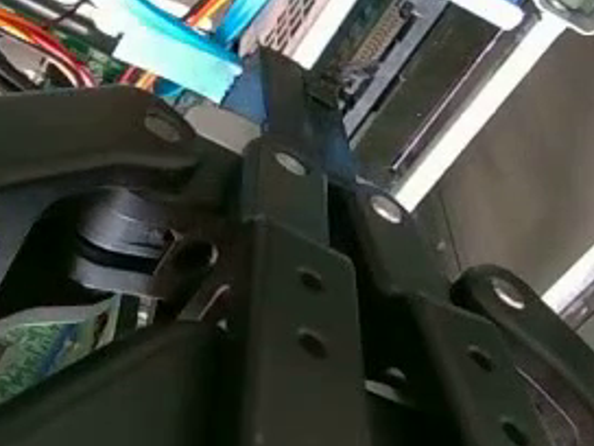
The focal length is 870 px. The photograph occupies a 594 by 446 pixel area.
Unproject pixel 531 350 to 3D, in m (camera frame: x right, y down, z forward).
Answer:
(0.029, 0.016, 0.113)

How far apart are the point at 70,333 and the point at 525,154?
0.232 m

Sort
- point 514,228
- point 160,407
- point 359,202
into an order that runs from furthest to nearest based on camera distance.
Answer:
1. point 514,228
2. point 359,202
3. point 160,407

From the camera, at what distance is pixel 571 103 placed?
0.905 ft

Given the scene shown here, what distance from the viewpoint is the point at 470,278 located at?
0.402ft

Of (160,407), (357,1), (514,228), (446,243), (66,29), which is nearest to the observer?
(160,407)

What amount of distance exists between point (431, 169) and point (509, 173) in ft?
0.325

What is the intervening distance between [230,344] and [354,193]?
0.049 meters

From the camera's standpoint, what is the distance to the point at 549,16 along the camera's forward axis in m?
0.180

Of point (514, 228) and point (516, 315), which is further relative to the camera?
point (514, 228)

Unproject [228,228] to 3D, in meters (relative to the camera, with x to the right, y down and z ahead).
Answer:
(-0.009, 0.001, 0.108)

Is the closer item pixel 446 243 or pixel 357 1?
pixel 357 1

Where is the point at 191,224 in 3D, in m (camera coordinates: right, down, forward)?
(-0.014, 0.000, 0.114)

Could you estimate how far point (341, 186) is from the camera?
13.0 centimetres

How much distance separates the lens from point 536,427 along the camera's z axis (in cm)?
9.1

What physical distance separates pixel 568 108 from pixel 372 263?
0.184 m

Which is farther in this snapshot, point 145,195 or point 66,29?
point 66,29

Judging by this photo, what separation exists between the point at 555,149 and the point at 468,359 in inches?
7.60

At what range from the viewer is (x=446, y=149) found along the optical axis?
0.202 metres

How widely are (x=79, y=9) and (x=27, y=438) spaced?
29.4 centimetres

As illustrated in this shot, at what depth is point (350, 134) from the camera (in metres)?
0.200

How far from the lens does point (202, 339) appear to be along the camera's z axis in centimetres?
8.8

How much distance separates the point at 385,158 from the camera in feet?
0.670
